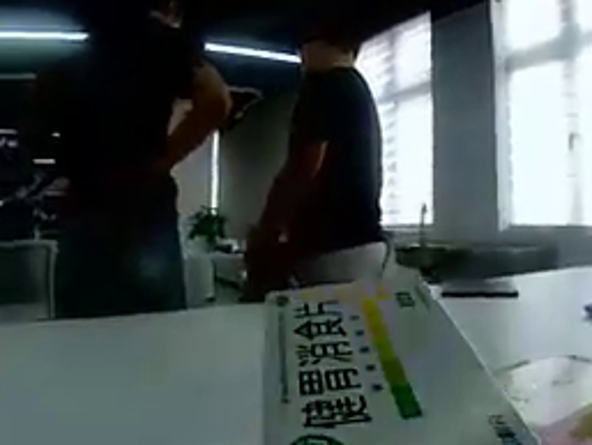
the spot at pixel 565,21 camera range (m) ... 2.36
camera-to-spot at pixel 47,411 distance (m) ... 0.49
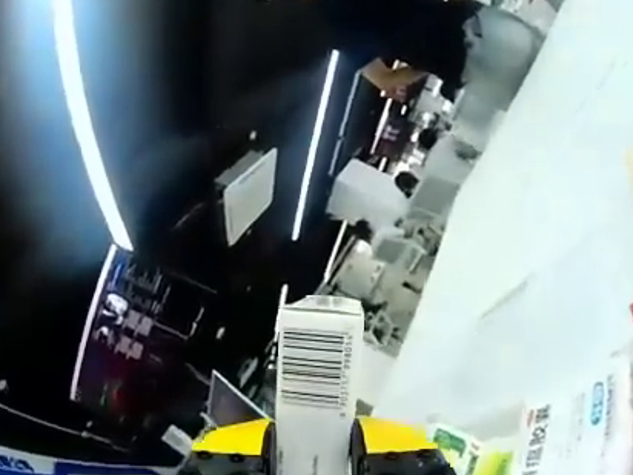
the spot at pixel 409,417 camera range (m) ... 0.44
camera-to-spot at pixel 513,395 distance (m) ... 0.23
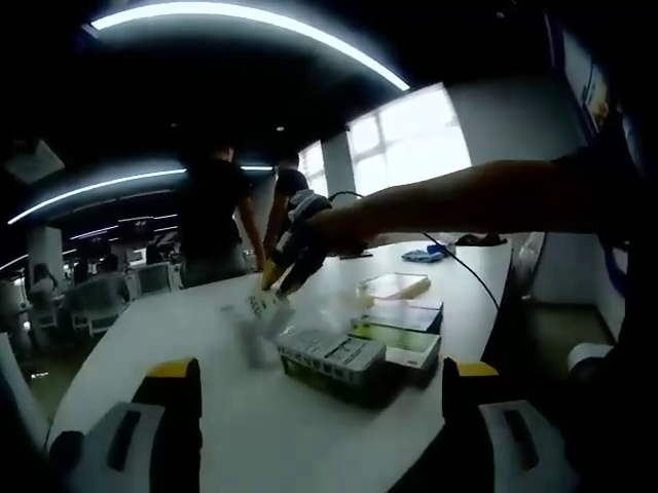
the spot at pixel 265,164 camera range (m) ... 4.44
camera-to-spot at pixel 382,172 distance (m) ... 2.79
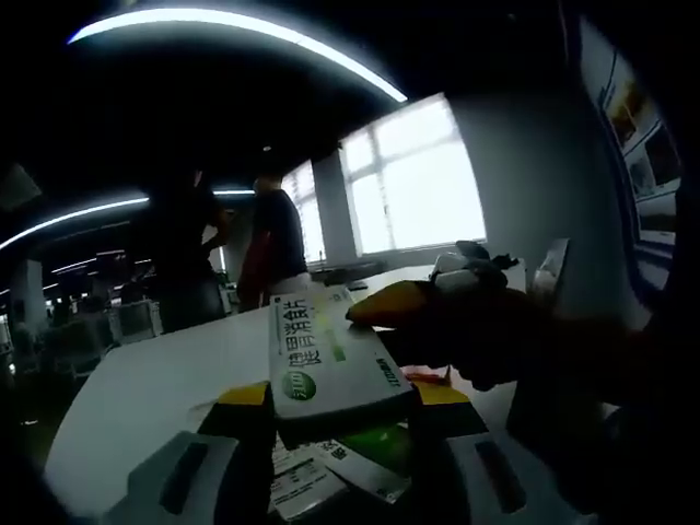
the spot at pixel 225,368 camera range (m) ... 0.46
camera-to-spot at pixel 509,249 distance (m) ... 1.70
